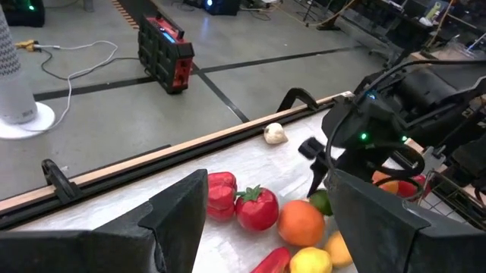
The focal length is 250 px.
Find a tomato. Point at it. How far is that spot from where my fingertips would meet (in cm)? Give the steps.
Where the fingertips would meet: pixel (268, 182), depth ~ 11.0 cm
Tomato: pixel (255, 210), depth ~ 37.9 cm
Ahead = object depth - fingertip depth = 37.9 - 11.0 = 26.9 cm
Right of the fingertips ~ 0.5 cm
Down from the fingertips ~ 9.1 cm
Distance = sqrt(ahead**2 + right**2 + down**2) = sqrt(26.9**2 + 0.5**2 + 9.1**2) = 28.4 cm
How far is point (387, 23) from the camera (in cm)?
438.2
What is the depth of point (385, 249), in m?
0.069
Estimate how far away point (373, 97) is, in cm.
31.7
